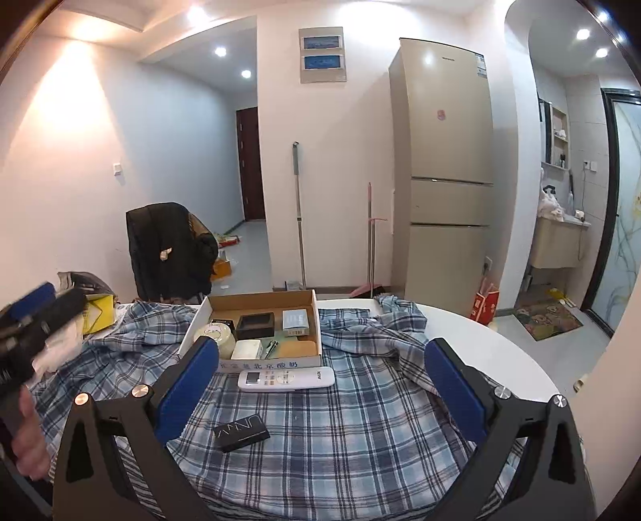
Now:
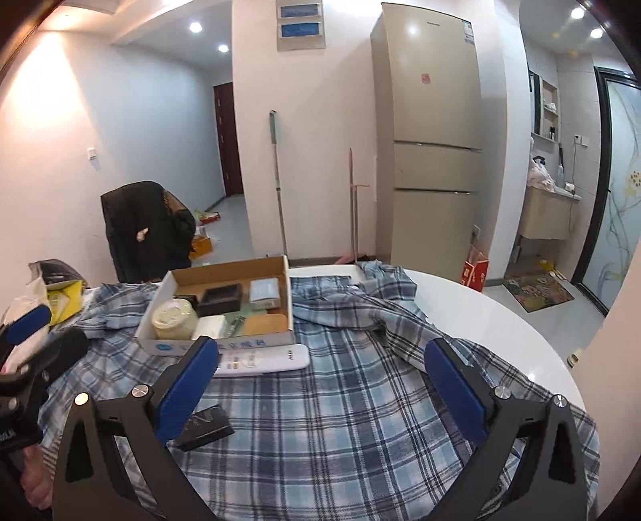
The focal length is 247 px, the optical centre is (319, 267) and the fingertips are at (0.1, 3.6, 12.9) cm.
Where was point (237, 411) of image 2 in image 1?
[272, 419]
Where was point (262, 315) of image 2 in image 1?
[293, 341]
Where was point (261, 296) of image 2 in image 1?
[292, 324]
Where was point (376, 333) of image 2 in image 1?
[391, 359]
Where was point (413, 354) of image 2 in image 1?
[421, 377]
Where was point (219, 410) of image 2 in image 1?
[258, 419]
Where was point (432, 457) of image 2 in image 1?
[434, 460]
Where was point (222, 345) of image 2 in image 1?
[260, 365]
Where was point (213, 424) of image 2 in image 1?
[252, 430]
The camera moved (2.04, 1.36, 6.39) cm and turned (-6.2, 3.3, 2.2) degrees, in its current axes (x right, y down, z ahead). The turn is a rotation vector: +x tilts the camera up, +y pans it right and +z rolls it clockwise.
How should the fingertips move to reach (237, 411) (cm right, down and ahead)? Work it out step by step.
Same point in image 1: (272, 419)
Lens distortion: too large to triangulate
Depth by eye ≈ 23.6 cm
Right of the camera ≈ -9.5 cm
Down from the camera ≈ 16.4 cm
From the fingertips = (right, down, depth) - fingertips = (-9.5, 16.4, 23.6) - (0.1, 3.6, 12.9) = (-9.6, 12.8, 10.7) cm
Between the fingers? no
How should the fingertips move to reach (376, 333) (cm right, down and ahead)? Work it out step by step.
Same point in image 1: (391, 359)
Lens distortion: small
Corrected for the turn = (391, 359) rotated by (6.2, -3.3, -2.2) degrees = (377, 326)
Parallax in y = 326 - 333 = -7 px, too small to triangulate
Depth by eye ≈ 32.9 cm
Right of the camera ≈ 7.9 cm
Down from the camera ≈ 9.1 cm
From the fingertips = (right, down, depth) - fingertips = (7.9, 9.1, 32.9) - (0.1, 3.6, 12.9) = (7.8, 5.5, 20.0) cm
Between the fingers? no
